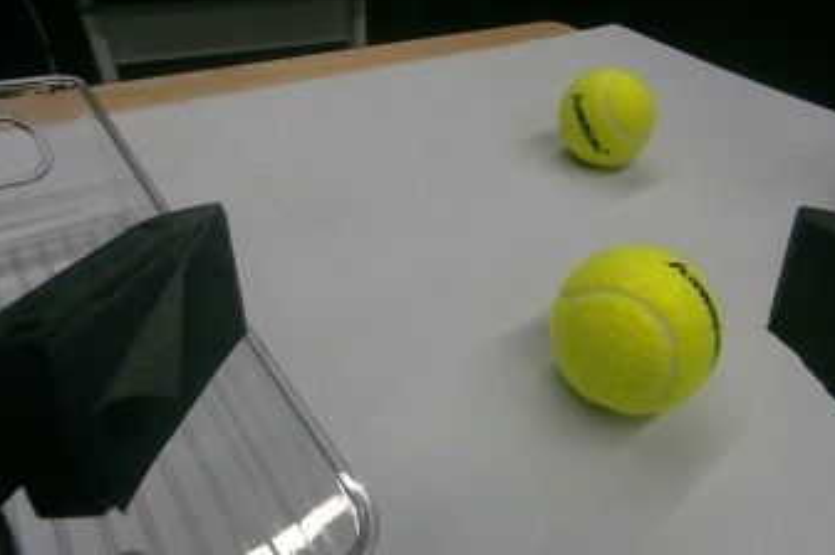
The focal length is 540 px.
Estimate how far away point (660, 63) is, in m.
0.610
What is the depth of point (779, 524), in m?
0.194
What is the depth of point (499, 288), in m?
0.276
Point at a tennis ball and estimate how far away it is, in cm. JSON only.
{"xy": [635, 313], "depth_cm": 19.0}
